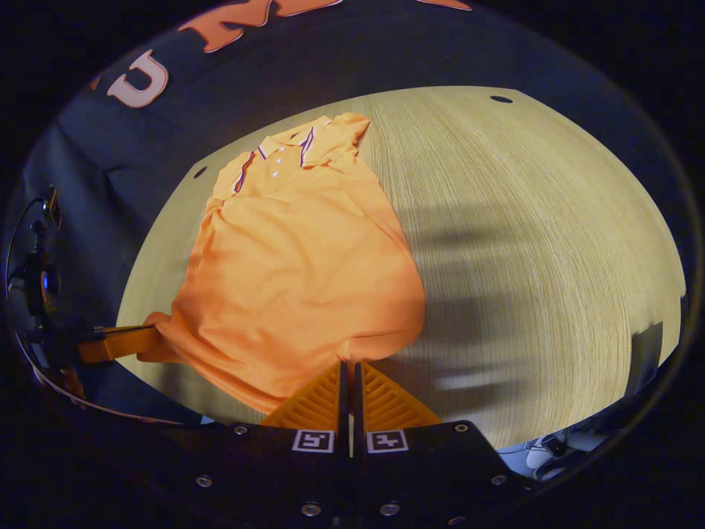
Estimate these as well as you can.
Query: Estimate the distance between the camera and the orange polo shirt at (x=293, y=272).
Result: 21.1 cm
Query: Can you tell if the wooden table at (x=535, y=242) is more than 7 cm away from the camera? Reply YES or NO.
Result: YES
Query: Depth comparison between the surface at (x=510, y=251) and the surface at (x=267, y=167): which is farther?
Result: The surface at (x=267, y=167)
Query: I'd like the distance from the camera to the surface at (x=306, y=311).
Result: 18.6 cm
Query: Which one is farther, camera-wise: the surface at (x=454, y=192) or the surface at (x=228, y=358)?
Result: The surface at (x=454, y=192)
Query: what is distance between the wooden table at (x=535, y=242) and the orange polo shirt at (x=293, y=272)
Result: 21.8 cm
